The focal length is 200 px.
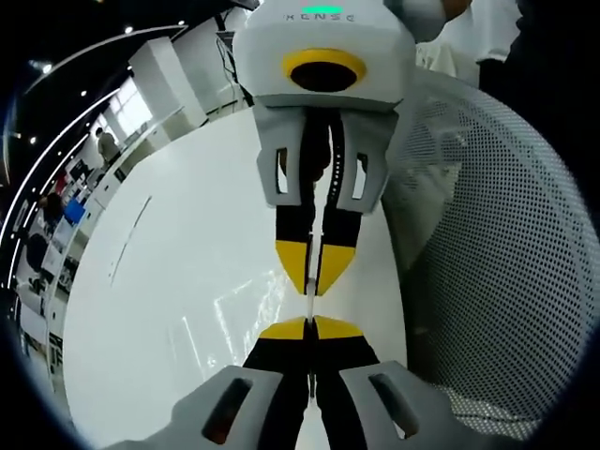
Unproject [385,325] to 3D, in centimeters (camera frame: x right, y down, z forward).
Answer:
(7.4, 9.2, 15.5)

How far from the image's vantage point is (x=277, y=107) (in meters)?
0.10

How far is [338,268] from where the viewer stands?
12.4 centimetres

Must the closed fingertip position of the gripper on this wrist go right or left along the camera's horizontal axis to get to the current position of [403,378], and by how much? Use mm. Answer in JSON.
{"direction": "right", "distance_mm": 35}

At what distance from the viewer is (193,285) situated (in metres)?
0.23

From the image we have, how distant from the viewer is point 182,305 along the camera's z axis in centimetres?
21.6

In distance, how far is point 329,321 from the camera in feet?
0.33

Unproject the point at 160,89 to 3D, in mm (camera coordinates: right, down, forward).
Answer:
(-3122, -2930, 2648)

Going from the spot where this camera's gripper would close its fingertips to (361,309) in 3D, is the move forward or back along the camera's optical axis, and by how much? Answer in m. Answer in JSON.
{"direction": "forward", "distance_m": 0.046}

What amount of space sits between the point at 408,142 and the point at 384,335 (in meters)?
0.22

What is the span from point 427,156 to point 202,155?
1.796ft

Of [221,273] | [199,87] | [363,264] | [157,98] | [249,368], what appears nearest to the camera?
[249,368]

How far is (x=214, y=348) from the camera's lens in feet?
0.57

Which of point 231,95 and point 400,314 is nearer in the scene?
point 400,314

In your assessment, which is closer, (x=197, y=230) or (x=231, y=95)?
(x=197, y=230)

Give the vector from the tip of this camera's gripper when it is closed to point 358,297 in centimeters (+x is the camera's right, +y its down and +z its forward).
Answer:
(5.4, 2.0, 5.4)

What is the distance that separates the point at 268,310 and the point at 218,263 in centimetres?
10.0

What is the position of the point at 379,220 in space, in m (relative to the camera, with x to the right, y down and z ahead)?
(0.088, -0.005, 0.225)

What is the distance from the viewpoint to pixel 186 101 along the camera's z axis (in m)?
3.18

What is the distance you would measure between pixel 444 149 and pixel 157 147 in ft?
11.32

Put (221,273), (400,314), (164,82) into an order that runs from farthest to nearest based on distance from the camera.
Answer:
1. (164,82)
2. (221,273)
3. (400,314)

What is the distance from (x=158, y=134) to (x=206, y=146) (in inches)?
117.52

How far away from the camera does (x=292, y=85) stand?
2.65 inches

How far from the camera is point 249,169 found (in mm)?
362

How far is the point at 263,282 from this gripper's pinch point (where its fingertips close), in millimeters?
100

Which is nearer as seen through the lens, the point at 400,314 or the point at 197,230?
the point at 400,314

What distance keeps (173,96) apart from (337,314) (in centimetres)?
482.2
